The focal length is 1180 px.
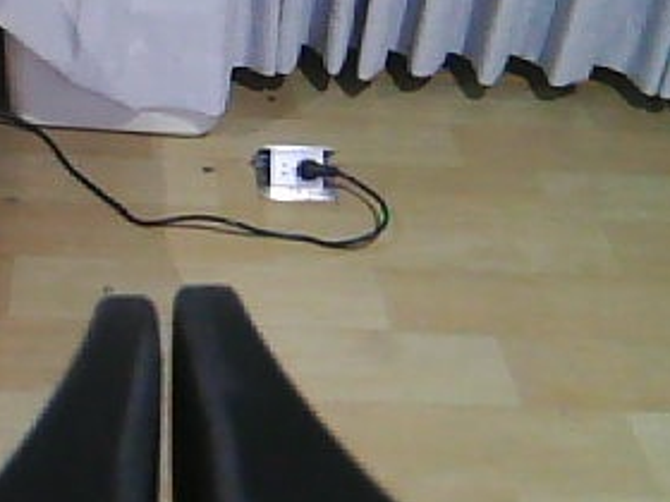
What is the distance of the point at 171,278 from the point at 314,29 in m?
0.606

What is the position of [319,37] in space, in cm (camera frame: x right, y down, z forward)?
(-2.2, -35.9, 199.4)

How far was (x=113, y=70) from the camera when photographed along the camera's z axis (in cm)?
171.0

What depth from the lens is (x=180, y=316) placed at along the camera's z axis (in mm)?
116

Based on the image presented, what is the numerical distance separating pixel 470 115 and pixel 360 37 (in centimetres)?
22.8

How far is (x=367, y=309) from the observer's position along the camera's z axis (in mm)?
1596

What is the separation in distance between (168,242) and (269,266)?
0.470 feet

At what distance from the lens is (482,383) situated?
4.987 ft

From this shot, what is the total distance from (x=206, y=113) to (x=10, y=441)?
661mm

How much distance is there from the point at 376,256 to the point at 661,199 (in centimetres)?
49.0

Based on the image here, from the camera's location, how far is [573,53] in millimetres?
2037

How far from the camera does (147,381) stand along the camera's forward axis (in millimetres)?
98

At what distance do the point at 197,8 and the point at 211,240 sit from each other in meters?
0.346

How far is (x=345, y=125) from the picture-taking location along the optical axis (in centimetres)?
195.2

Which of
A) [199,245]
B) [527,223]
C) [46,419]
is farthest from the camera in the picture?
[527,223]

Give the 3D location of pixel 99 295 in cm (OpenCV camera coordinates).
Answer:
(-30.3, 6.0, 153.3)

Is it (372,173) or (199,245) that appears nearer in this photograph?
(199,245)

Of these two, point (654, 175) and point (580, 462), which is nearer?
point (580, 462)

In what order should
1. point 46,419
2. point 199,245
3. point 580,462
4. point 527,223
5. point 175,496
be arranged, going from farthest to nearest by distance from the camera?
point 527,223 → point 199,245 → point 580,462 → point 175,496 → point 46,419

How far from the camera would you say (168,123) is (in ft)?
5.997

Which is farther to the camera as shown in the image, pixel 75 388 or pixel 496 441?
pixel 496 441

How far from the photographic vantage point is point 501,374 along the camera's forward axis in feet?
5.043

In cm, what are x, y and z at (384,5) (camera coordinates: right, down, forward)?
(8.3, -39.5, 191.6)
